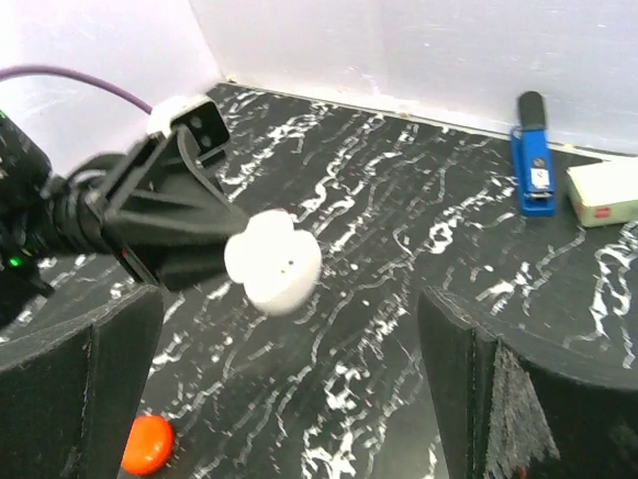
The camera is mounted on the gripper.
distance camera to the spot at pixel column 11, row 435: 7.0 centimetres
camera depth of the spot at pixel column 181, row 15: 78.0 centimetres
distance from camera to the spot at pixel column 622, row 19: 41.8 centimetres
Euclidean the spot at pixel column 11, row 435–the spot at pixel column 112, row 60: 78.1 centimetres
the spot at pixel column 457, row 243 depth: 45.9 centimetres
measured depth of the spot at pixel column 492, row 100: 55.9 centimetres
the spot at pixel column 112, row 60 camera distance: 71.4 centimetres
